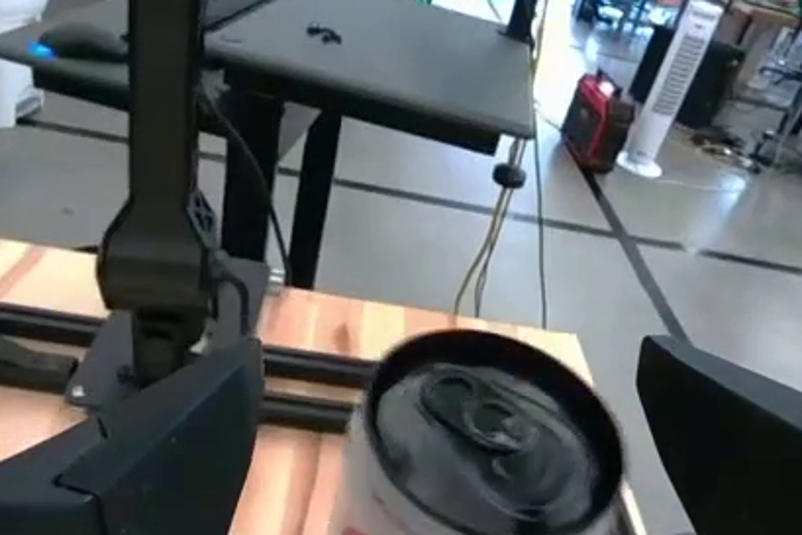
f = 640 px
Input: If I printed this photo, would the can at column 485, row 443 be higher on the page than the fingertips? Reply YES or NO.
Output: NO.
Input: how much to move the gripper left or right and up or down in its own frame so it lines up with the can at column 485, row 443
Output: Right: 0.6 cm, down: 2.2 cm.
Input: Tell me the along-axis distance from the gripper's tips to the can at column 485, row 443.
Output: 0.6 cm.
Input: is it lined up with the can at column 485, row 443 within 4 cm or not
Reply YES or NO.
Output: YES.
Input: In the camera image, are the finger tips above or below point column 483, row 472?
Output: Above.
